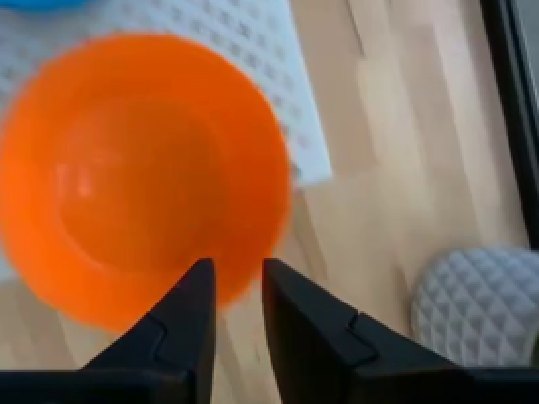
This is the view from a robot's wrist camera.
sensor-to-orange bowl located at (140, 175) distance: 7.5 inches
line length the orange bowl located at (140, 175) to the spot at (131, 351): 5.6 inches
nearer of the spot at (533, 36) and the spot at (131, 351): the spot at (131, 351)
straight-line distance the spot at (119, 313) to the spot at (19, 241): 1.9 inches
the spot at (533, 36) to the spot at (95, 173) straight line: 16.9 inches
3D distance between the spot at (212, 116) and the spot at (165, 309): 5.1 inches
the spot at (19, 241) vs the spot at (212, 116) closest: the spot at (19, 241)
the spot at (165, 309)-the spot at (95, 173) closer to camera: the spot at (165, 309)
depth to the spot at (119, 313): 6.7 inches
